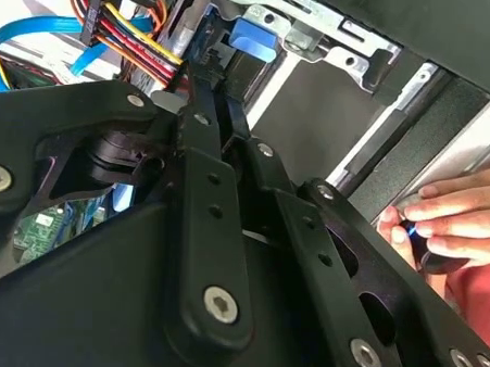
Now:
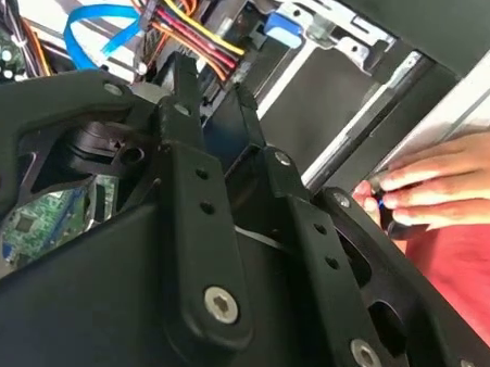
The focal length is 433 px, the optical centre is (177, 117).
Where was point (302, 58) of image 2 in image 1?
[284, 74]
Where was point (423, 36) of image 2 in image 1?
[435, 43]
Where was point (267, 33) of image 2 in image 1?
[233, 44]
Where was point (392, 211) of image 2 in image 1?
[426, 240]
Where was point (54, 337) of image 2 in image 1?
on the gripper
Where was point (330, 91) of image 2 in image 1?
[332, 112]
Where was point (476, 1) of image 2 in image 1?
out of view
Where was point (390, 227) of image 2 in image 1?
[425, 258]
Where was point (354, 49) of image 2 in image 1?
[349, 61]
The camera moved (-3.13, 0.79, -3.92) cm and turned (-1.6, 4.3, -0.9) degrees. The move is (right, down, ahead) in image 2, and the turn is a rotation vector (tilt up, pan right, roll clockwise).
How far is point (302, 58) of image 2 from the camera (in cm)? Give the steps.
Same point in image 1: (284, 74)
Lens distortion: small
With the camera's turn undone = (284, 74) rotated by (1.6, -4.3, 0.9) degrees = (251, 64)
Disparity in x = 251 - 302 = -51 px
Pixels from centre = 251 - 177 = 74 px
Depth = (focal length * move right - pixels from centre * move ahead) / disparity = (433 * (-3.13) - 74 * (-3.92)) / (-51) = (-1355.29 - (-290.08)) / (-51) = -1065.21 / (-51) = 20.9 cm
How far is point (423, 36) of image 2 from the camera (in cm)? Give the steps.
Same point in image 1: (435, 43)
Lens distortion: small
With the camera's turn undone = (435, 43) rotated by (1.6, -4.3, 0.9) degrees = (395, 37)
Disparity in x = 395 - 423 = -28 px
Pixels from centre = 395 - 177 = 218 px
Depth = (focal length * move right - pixels from centre * move ahead) / disparity = (433 * (-3.13) - 218 * (-3.92)) / (-28) = (-1355.29 - (-854.56)) / (-28) = -500.73 / (-28) = 17.9 cm
